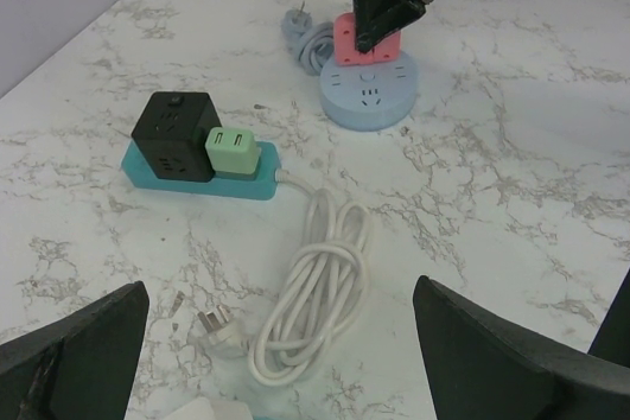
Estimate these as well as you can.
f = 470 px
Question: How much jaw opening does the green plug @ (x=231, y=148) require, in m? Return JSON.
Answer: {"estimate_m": 0.046}

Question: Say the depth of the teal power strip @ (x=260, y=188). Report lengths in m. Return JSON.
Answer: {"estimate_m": 0.443}

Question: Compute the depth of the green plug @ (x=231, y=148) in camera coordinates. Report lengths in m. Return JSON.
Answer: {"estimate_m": 0.402}

